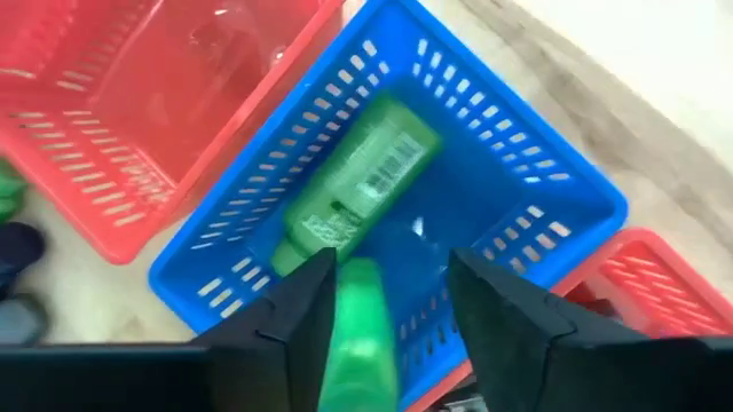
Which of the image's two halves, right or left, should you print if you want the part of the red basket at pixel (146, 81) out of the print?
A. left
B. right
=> B.
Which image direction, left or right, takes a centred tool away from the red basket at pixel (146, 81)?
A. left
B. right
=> B.
